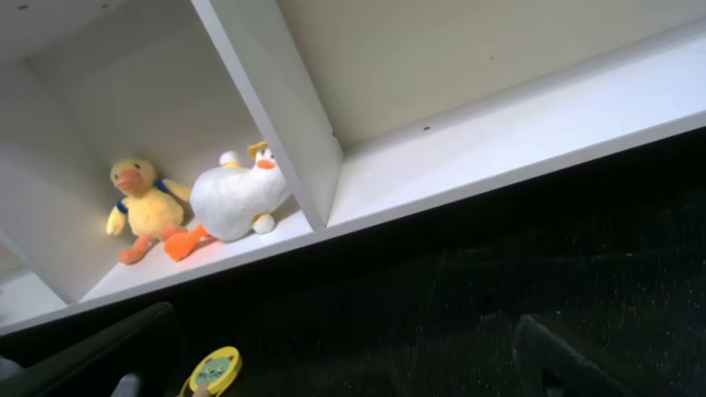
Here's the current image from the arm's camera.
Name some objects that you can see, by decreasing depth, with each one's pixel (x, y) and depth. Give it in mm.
yellow duck plush toy: [148, 206]; 456 mm
white duck plush toy: [228, 201]; 355 mm
yellow round tape measure: [220, 368]; 339 mm

